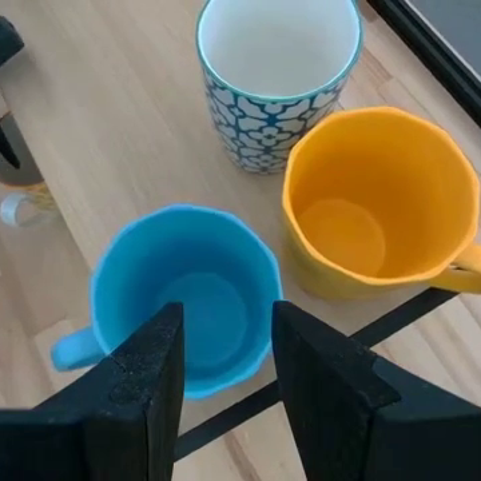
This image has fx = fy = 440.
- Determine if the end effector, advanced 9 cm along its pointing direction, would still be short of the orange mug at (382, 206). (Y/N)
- Y
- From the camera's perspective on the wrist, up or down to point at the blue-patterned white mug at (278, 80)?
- Up
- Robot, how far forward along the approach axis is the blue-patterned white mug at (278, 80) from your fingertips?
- 13.9 cm
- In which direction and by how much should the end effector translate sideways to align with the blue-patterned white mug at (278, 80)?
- Right 3.4 cm
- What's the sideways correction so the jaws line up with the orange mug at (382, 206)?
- Right 10.9 cm
